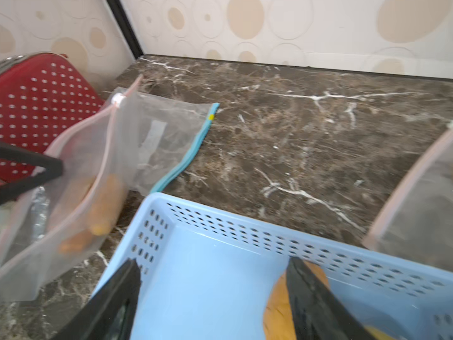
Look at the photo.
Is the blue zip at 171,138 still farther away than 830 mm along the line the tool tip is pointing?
no
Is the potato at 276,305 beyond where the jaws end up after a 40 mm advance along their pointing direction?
yes
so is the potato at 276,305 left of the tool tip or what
no
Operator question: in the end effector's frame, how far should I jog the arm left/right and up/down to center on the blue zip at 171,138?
90 mm to the left / 98 mm down
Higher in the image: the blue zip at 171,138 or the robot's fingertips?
the blue zip at 171,138
